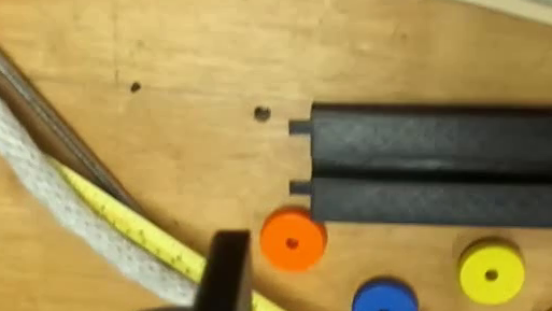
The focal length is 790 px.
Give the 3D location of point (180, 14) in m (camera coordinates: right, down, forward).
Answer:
(-0.050, -0.075, 0.422)

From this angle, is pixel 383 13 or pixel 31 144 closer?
pixel 383 13

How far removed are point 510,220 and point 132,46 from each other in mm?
226

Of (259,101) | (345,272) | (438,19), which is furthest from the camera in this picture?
(345,272)

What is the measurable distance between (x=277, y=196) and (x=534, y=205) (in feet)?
0.47

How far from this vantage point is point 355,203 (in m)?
0.43

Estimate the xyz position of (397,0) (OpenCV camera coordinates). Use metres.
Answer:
(0.063, -0.080, 0.404)

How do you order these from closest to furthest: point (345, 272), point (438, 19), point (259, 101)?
point (438, 19) < point (259, 101) < point (345, 272)

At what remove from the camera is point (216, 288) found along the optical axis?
132 millimetres

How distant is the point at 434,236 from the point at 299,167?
0.09 m

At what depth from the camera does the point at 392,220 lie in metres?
0.43

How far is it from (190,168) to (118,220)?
0.164ft

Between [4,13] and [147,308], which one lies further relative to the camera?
[147,308]

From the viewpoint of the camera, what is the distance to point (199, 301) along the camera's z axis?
0.425 ft

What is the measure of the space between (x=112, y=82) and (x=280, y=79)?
0.307 feet

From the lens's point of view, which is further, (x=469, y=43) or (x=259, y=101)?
(x=259, y=101)

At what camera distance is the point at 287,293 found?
47.4 cm

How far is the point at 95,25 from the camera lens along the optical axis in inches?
16.96

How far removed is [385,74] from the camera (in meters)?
0.42

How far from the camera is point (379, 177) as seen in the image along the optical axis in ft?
1.41

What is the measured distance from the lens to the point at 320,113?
1.382ft

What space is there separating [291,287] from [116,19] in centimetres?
18.4

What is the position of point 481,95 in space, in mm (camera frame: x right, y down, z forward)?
(110, -32, 416)
